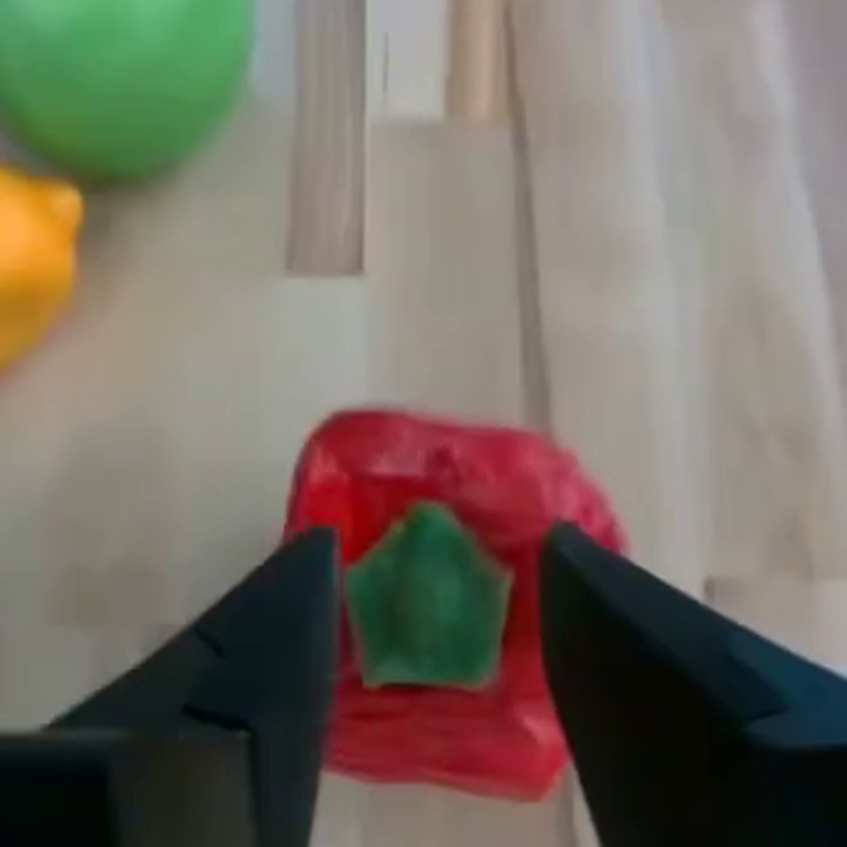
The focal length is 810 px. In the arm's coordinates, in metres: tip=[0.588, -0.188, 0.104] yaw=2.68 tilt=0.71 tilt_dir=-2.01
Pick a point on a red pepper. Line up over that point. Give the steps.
Red pepper: at (445, 739)
Going straight down, the gripper lands at: (451, 582)
Offset right in the picture ≈ 0.000 m
Offset up in the picture ≈ -0.021 m
Picture right, in the arm's axes = (cos(yaw), sin(yaw)) = (cos(2.68), sin(2.68)) = (-0.895, 0.445)
Picture up, in the arm's axes = (-sin(yaw), cos(yaw)) = (-0.445, -0.895)
Move = offset right · picture right + offset up · picture up = 0.000 · (-0.895, 0.445) + (-0.021) · (-0.445, -0.895) = (0.009, 0.019) m
Target = tip + move = (0.588, -0.188) + (0.009, 0.019) = (0.597, -0.169) m
Distance to move = √(0.009² + 0.019²) = 0.021 m
Lined up already (within 0.02 m)? 0.021 ≥ 0.02, so no
